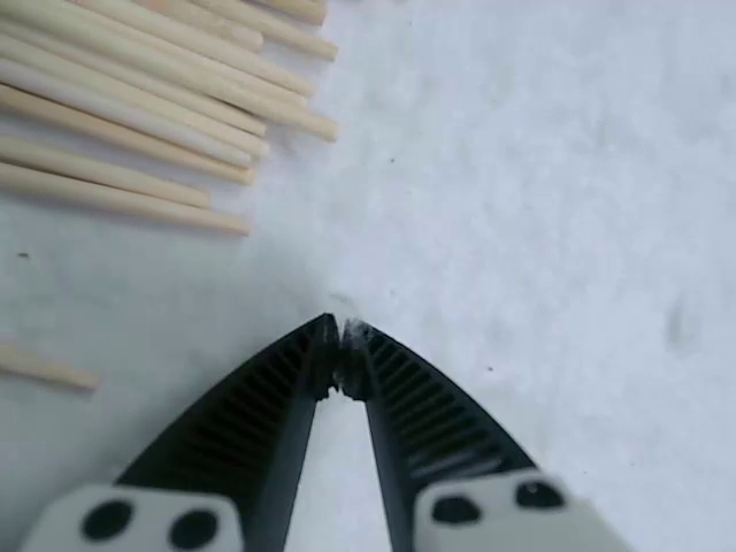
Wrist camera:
The depth of the point at <130, 262> is 13cm.
The distance of the point at <574, 529> from the point at <130, 262> is about 12cm.
In camera coordinates, the point at <397, 212> has a depth of 15cm.
Measured point to point, the point at <4, 76> and the point at <238, 377> are 9cm apart.
The point at <574, 529> sits 7cm from the camera.
Measured from the camera, the point at <4, 76> is 13cm away.
The front-to-back separation from the point at <238, 377> back to the point at <324, 411> is 3cm.
In this image, the depth of the point at <151, 254> is roughly 14cm.
